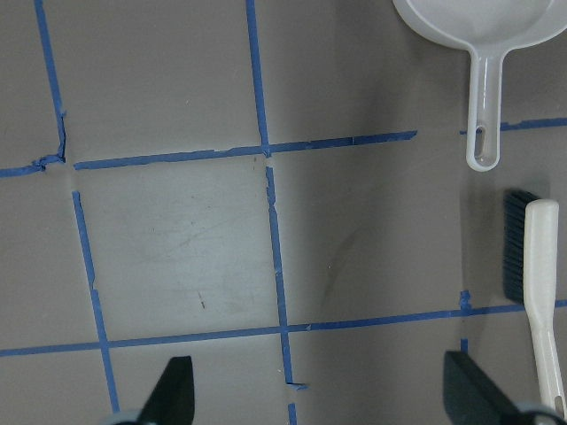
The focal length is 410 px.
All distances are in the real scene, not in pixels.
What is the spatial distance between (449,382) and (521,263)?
1.505 ft

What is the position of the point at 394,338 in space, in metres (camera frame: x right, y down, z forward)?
(0.146, 0.167, 0.551)

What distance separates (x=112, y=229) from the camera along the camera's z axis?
516 mm

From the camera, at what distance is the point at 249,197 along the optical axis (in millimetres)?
510

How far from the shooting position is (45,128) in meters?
0.490

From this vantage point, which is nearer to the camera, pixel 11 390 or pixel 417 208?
pixel 417 208

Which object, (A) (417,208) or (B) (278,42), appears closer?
(B) (278,42)

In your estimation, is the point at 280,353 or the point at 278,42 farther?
the point at 280,353

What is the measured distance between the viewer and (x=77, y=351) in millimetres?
549

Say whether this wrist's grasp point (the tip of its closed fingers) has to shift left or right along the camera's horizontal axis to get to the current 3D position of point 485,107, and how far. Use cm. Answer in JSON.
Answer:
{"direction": "right", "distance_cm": 19.8}

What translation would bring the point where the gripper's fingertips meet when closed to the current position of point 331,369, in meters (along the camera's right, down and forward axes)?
(0.050, 0.154, 0.398)

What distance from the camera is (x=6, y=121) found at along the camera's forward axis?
488 millimetres

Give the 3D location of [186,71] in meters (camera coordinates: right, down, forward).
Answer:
(-0.116, -0.167, 0.479)

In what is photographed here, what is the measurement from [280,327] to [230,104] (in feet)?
0.960

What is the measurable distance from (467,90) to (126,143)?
0.413m

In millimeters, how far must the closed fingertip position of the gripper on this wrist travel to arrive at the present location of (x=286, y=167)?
362

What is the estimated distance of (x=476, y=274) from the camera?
53.4cm

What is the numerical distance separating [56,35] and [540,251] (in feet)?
2.006

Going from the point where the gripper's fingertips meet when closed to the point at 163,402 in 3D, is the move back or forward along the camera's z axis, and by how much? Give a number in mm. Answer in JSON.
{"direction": "back", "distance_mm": 48}

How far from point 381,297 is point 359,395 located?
0.146m

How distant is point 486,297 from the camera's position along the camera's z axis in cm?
54.1

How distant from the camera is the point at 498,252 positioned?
1.734 ft

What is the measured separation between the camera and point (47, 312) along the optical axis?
53.7 centimetres

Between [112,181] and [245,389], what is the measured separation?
327 millimetres

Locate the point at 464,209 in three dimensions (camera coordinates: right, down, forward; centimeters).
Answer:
(22.5, -0.6, 51.7)
